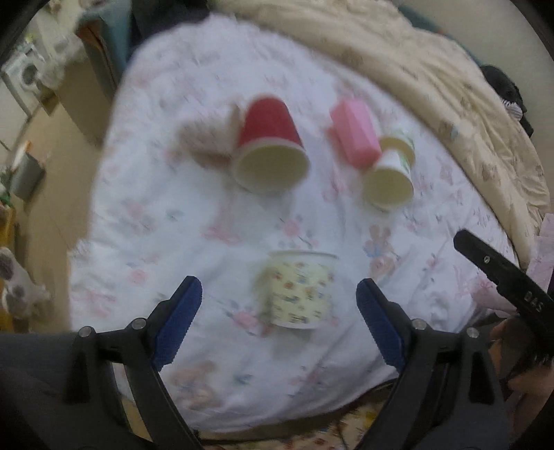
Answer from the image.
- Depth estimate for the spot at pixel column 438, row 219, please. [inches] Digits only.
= 11.5
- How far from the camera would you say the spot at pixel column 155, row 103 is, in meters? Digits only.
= 0.296
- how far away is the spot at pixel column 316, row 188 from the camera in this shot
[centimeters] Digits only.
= 28.1
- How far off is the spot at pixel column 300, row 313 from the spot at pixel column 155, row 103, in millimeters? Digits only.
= 399
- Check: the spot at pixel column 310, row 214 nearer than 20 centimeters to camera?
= no
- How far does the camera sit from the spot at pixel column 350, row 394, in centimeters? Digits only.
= 19.1
